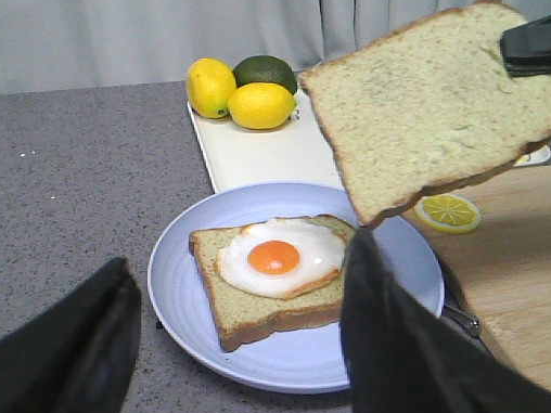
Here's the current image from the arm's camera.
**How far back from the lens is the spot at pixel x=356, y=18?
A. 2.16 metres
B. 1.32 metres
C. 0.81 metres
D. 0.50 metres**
C

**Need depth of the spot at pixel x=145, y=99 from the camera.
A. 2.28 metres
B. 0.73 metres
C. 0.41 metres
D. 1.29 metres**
B

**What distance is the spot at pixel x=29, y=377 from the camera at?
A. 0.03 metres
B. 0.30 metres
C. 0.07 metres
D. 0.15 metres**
C

